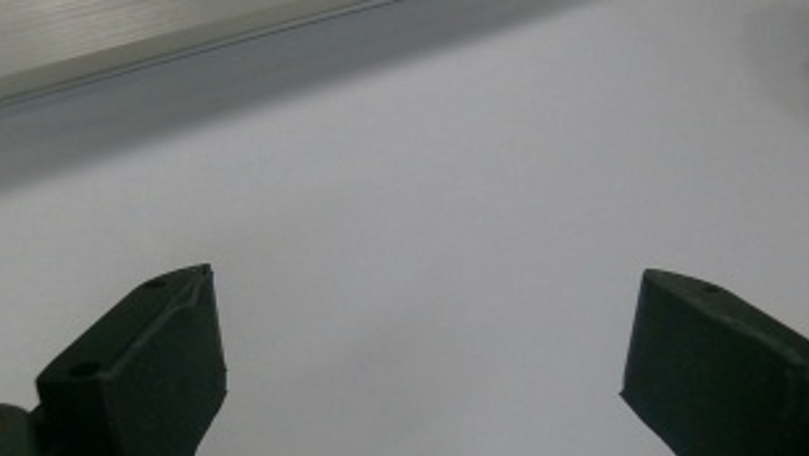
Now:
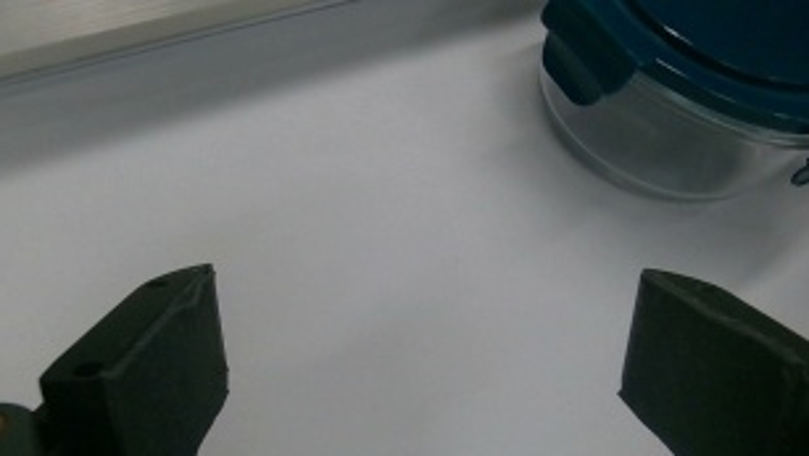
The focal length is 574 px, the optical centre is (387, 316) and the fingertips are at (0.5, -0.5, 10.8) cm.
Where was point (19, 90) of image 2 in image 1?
out of view
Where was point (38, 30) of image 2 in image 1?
[17, 56]
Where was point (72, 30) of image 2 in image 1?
[51, 55]
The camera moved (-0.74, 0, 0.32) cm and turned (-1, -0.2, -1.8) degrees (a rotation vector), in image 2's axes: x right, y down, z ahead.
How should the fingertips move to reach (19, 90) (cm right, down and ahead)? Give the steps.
Match in image 1: out of view, so can't triangulate
Estimated depth ≈ 23.1 cm
Right of the camera ≈ -15.0 cm
Down from the camera ≈ -9.2 cm
Offset = (right, down, depth) - fingertips = (-15.0, -9.2, 23.1) - (0.5, -0.5, 10.8) = (-15.5, -8.7, 12.3) cm
Would closing now pinch that exact spot? no
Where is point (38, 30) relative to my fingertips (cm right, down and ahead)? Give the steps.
Match in image 1: (17, 56)
Lens distortion: small
With the camera's turn undone = (17, 56) rotated by (1, 0.2, 1.8) degrees = (25, 33)
Parallax in x = 25 - 38 = -13 px
Pixels from centre = 25 - 387 = -362 px
Depth = (focal length * move right - pixels from centre * move ahead) / parallax = (574 * (-0.74) - (-362) * 0.32) / (-13) = (-424.76 - (-115.84)) / (-13) = -308.92 / (-13) = 23.8 cm
Right of the camera ≈ -14.7 cm
Down from the camera ≈ -12.0 cm
Offset = (right, down, depth) - fingertips = (-14.7, -12.0, 23.8) - (0.5, -0.5, 10.8) = (-15.2, -11.5, 13.0) cm
Would closing now pinch that exact spot? no
